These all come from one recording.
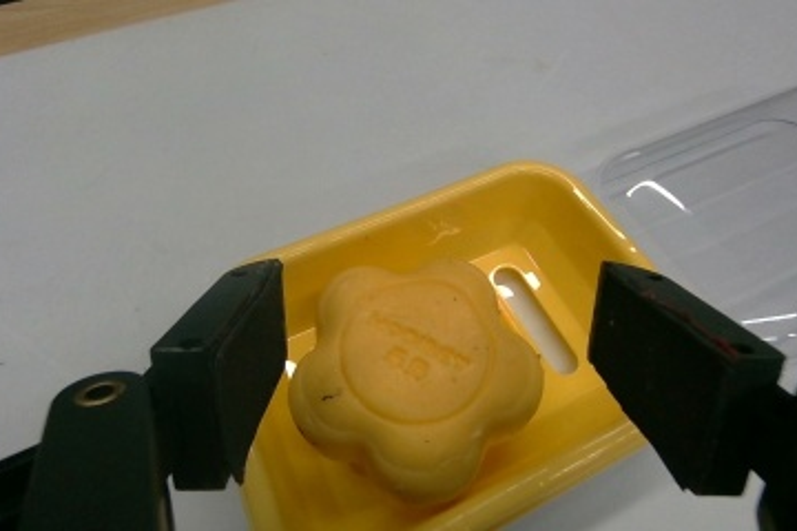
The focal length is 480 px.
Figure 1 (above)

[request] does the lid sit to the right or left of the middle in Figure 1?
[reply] right
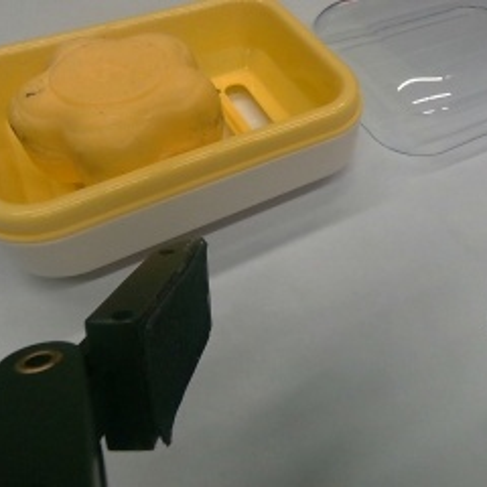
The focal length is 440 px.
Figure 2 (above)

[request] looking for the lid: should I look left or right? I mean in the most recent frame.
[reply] right
